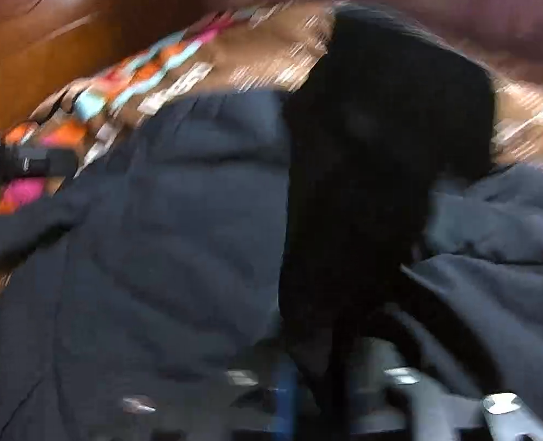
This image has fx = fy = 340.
[request] Between the spot at pixel (187, 164) and the jacket at (150, 242), which is nearer the lens?
[reply] jacket at (150, 242)
[request] Between the spot at pixel (127, 15) and the spot at pixel (200, 258), which is nearer the lens?
[reply] spot at pixel (200, 258)
[request] Between the spot at pixel (89, 271) and the spot at pixel (165, 86), which is nearer the lens?
[reply] spot at pixel (89, 271)
[request] Between the spot at pixel (184, 47) and the spot at pixel (206, 97), which is nearer the lens?
[reply] spot at pixel (206, 97)
[request] What distance is there between the spot at pixel (200, 258) and the jacket at (150, 242) in centimeters? Number only.
[reply] 4.8
